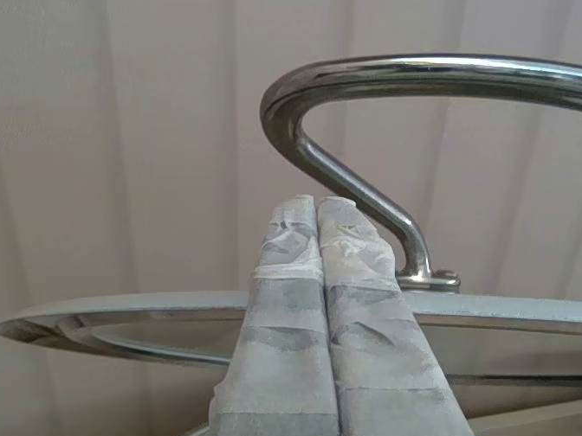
the spot at pixel (x=122, y=221) camera distance: 39 cm.
the spot at pixel (x=35, y=228) camera distance: 38 cm.
the spot at pixel (x=234, y=176) camera distance: 39 cm.
the spot at pixel (x=210, y=183) camera distance: 39 cm.
the spot at pixel (x=543, y=189) camera distance: 45 cm.
the spot at pixel (x=365, y=123) camera distance: 39 cm.
